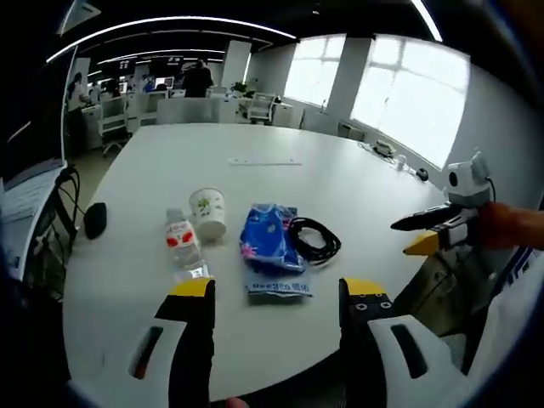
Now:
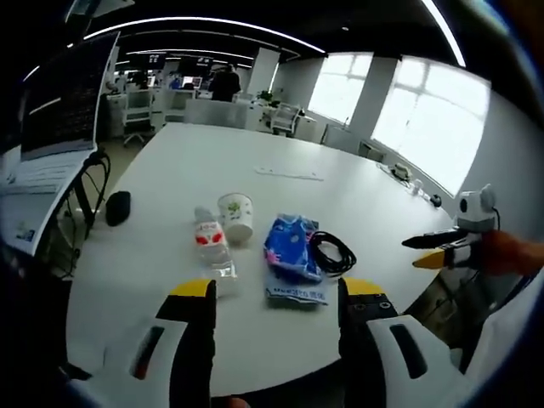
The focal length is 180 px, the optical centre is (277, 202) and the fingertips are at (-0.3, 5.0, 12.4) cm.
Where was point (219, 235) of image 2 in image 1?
[189, 234]
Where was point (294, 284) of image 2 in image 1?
[274, 277]
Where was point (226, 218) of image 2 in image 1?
[197, 216]
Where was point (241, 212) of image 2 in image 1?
[211, 207]
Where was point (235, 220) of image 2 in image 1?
[205, 217]
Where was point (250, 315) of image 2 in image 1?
[231, 315]
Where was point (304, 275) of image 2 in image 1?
[284, 267]
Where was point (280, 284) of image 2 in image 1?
[259, 279]
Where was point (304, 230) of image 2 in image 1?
[280, 219]
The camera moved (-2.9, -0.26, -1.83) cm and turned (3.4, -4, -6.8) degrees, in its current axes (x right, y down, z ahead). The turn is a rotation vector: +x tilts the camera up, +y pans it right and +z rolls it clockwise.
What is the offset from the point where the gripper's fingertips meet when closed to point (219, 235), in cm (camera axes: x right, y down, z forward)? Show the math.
In image 1: (189, 234)
Lens distortion: too large to triangulate
Estimated depth: about 26.6 cm
Right of the camera: about -9.0 cm
Down from the camera: about 5.1 cm
Offset = (right, down, depth) - fingertips = (-9.0, 5.1, 26.6) - (-0.3, 5.0, 12.4) = (-8.7, 0.1, 14.2) cm
Between the fingers? no
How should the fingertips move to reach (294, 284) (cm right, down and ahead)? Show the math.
In image 1: (274, 277)
Lens distortion: too large to triangulate
Estimated depth: about 27.6 cm
Right of the camera: about 2.9 cm
Down from the camera: about 13.5 cm
Offset = (right, down, depth) - fingertips = (2.9, 13.5, 27.6) - (-0.3, 5.0, 12.4) = (3.2, 8.5, 15.2) cm
Between the fingers? no
